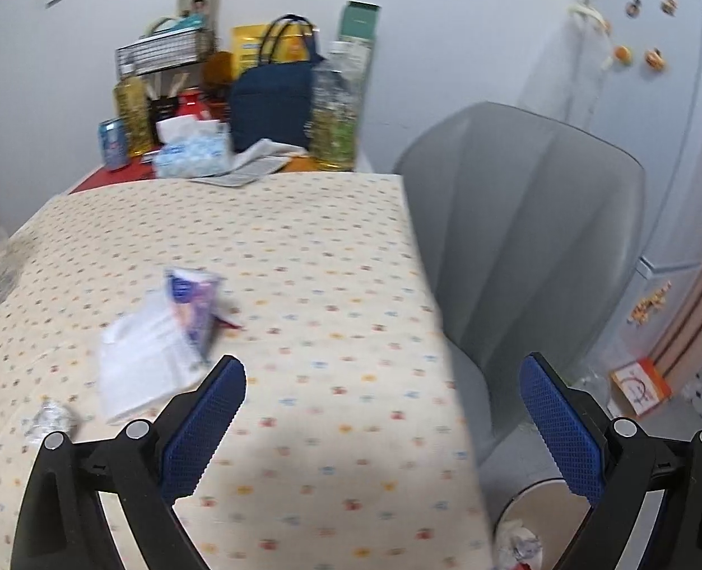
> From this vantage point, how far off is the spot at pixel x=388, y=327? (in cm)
29.7
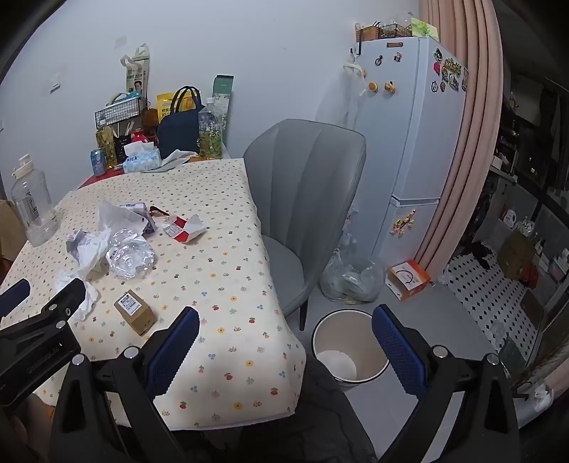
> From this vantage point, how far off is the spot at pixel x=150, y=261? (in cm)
28.1
